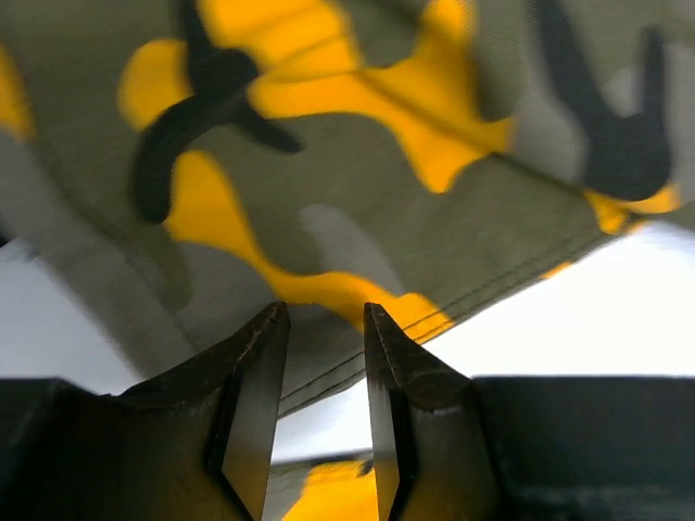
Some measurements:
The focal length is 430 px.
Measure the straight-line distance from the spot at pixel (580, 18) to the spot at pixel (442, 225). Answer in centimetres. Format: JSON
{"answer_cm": 7.8}
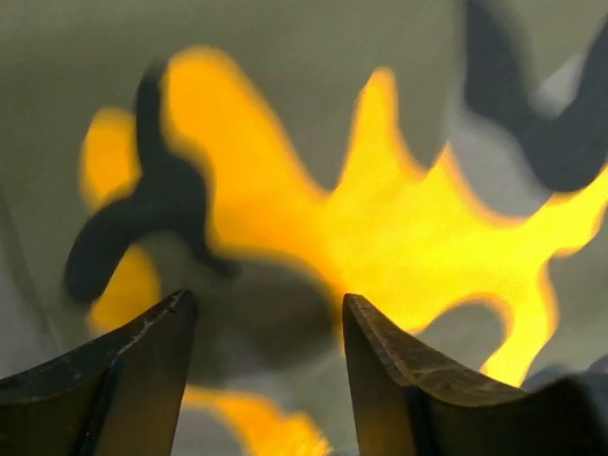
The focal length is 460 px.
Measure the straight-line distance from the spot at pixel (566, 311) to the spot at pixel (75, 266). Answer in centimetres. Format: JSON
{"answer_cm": 17.8}
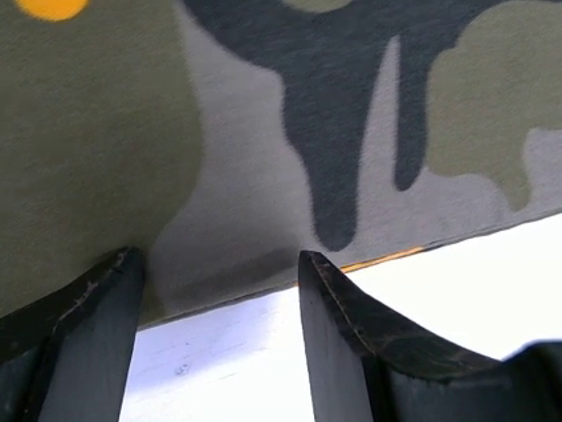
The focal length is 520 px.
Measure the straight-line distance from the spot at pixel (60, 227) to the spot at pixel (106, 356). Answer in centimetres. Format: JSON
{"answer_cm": 5.1}
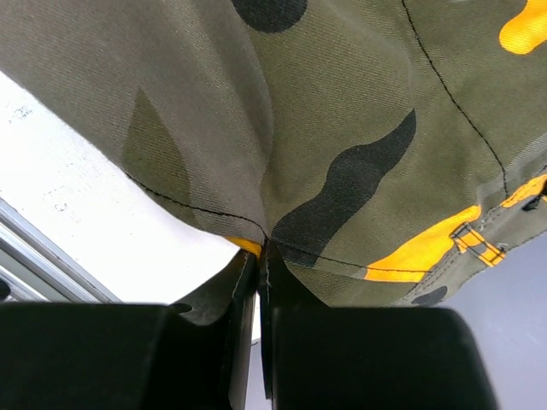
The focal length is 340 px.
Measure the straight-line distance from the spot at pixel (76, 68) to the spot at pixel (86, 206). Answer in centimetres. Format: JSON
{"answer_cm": 11.3}
